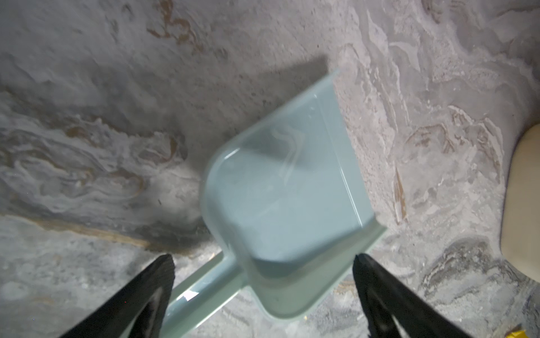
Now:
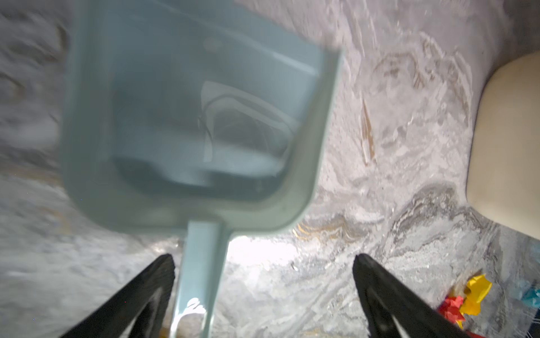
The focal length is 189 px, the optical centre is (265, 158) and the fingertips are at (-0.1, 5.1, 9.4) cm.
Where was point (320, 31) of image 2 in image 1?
[360, 116]
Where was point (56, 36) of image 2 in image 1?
[168, 144]
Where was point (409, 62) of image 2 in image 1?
[439, 131]
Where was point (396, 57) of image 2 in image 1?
[426, 129]
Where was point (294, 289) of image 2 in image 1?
out of view
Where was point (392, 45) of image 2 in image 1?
[423, 119]
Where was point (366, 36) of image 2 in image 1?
[399, 115]
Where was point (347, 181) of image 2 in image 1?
[380, 239]
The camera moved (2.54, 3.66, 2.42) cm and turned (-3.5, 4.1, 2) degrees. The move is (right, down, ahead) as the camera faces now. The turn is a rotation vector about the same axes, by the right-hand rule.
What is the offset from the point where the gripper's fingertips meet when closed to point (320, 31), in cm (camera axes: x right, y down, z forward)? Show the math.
Same point in image 1: (360, 116)
Lens distortion: small
With the camera's turn undone = (360, 116) rotated by (3.5, -4.1, -2) degrees = (343, 102)
Parallax in y = 102 - 31 = 71 px
Pixels from centre = 102 - 158 = -56 px
Depth = (focal length · move down - pixels from centre · move ahead) / parallax = (189 · 3.66 - (-56) · 2.42) / 71 = (691.74 - (-135.52)) / 71 = 827.26 / 71 = 11.7 cm
Right of the camera ≈ 3.4 cm
Down from the camera ≈ -7.4 cm
From the fingertips = (right, down, depth) - fingertips = (3.4, -7.4, 11.7) - (-0.1, 5.1, 9.4) = (3.5, -12.5, 2.3) cm
Is that point where the fingertips would close? no
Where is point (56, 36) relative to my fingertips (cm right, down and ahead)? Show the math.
Same point in image 1: (168, 144)
Lens distortion: small
With the camera's turn undone = (168, 144) rotated by (3.5, -4.1, -2) degrees = (149, 135)
Parallax in y = 135 - 36 = 99 px
Pixels from centre = 135 - 158 = -23 px
Depth = (focal length · move down - pixels from centre · move ahead) / parallax = (189 · 3.66 - (-23) · 2.42) / 99 = (691.74 - (-55.66)) / 99 = 747.4 / 99 = 7.5 cm
Right of the camera ≈ -8.3 cm
Down from the camera ≈ -4.6 cm
From the fingertips = (right, down, depth) - fingertips = (-8.3, -4.6, 7.5) - (-0.1, 5.1, 9.4) = (-8.2, -9.7, -1.9) cm
Is that point where the fingertips would close? no
